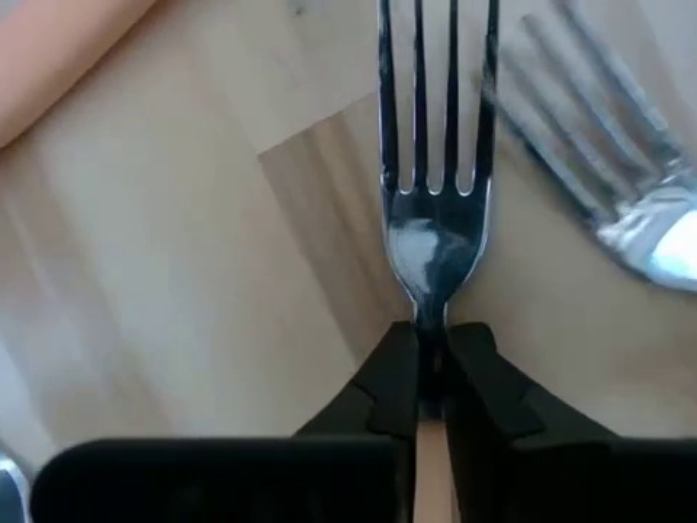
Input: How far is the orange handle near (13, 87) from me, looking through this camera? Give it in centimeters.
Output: ~11.8 cm
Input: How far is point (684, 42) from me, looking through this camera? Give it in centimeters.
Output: ~8.9 cm
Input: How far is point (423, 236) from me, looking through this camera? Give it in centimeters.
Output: ~9.2 cm
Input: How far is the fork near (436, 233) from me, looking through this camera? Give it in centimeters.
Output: ~9.2 cm
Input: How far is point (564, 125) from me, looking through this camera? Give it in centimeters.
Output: ~9.1 cm
